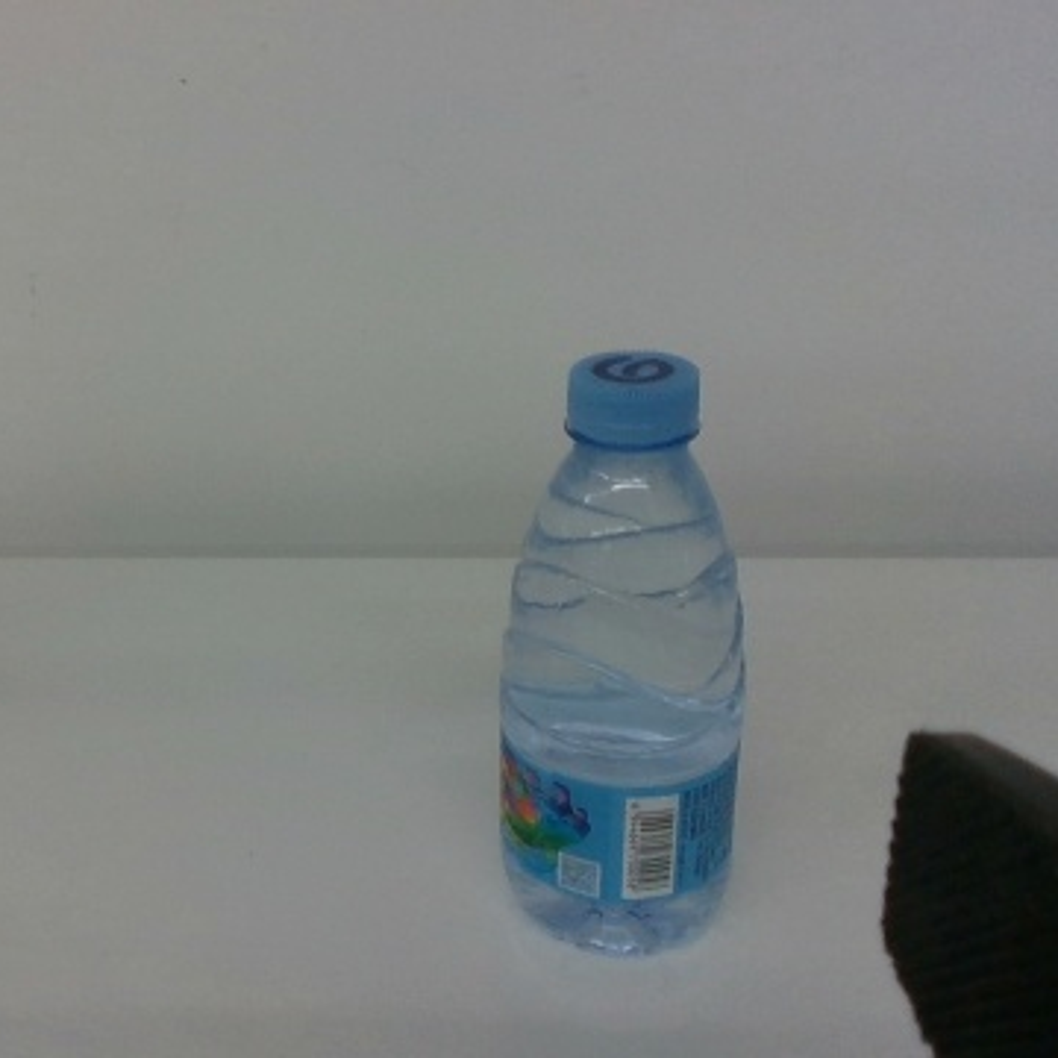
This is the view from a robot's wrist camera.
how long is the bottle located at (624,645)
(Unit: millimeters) Roughly 164 mm.
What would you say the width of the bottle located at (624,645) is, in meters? Around 0.061 m, I'd say.
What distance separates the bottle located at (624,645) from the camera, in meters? I'd say 0.334 m.
